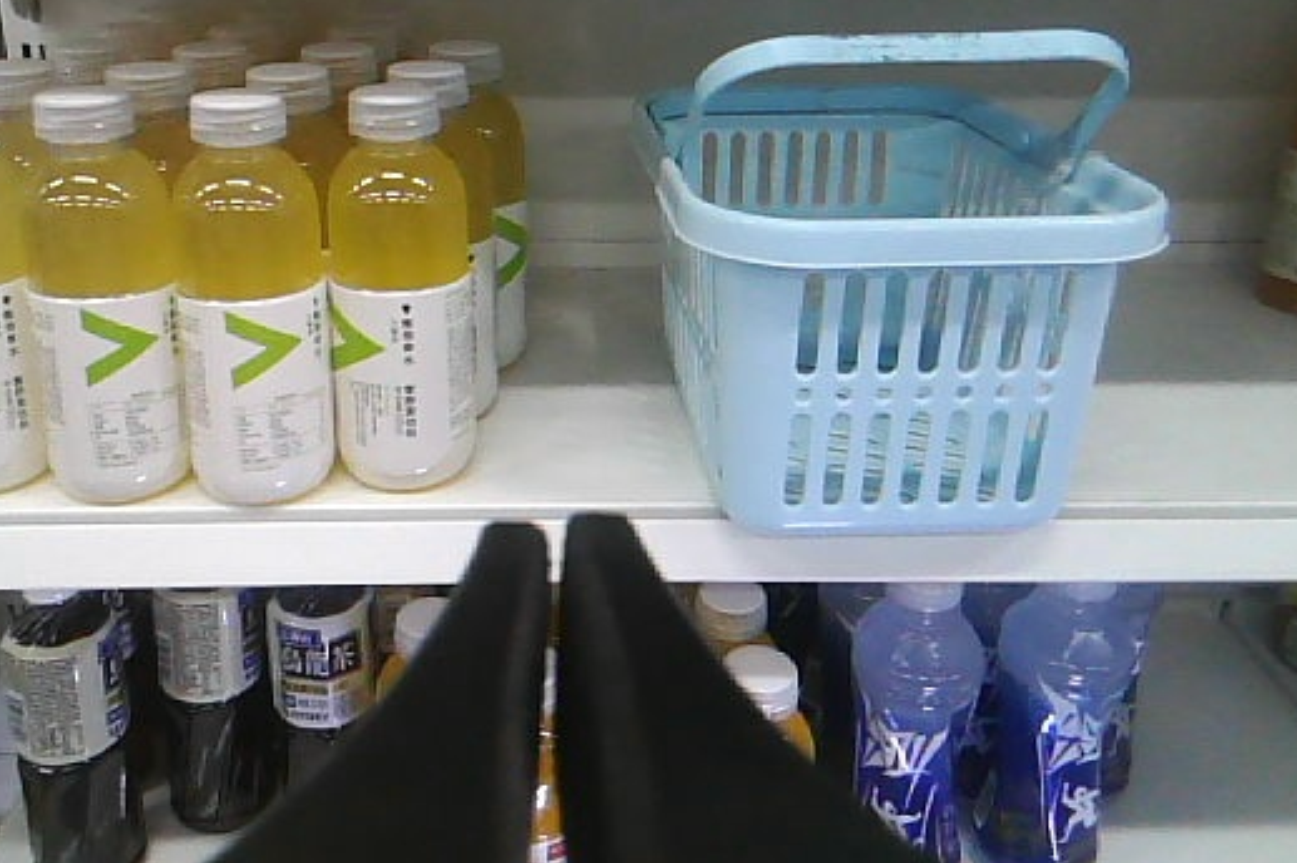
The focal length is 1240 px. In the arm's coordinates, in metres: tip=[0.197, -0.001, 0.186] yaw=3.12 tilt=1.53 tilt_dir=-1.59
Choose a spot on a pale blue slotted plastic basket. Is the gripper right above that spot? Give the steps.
Pale blue slotted plastic basket: at (896, 254)
Spot straight below the gripper: (550, 789)
Error right in the picture ≈ 0.136 m
Error up in the picture ≈ 0.335 m
Picture right, in the arm's axes = (cos(yaw), sin(yaw)) = (cos(3.12), sin(3.12)) = (-1.000, 0.022)
Picture up, in the arm's axes = (-sin(yaw), cos(yaw)) = (-0.022, -1.000)
Move = error right * picture right + error up * picture up = 0.136 * (-1.000, 0.022) + 0.335 * (-0.022, -1.000) = (-0.143, -0.332) m
Target = tip + move = (0.197, -0.001) + (-0.143, -0.332) = (0.054, -0.333) m
Distance to move = sqrt((-0.143)^2 + (-0.332)^2) = 0.361 m
Lined up (within 0.02 m)? 0.361 >= 0.02, so no
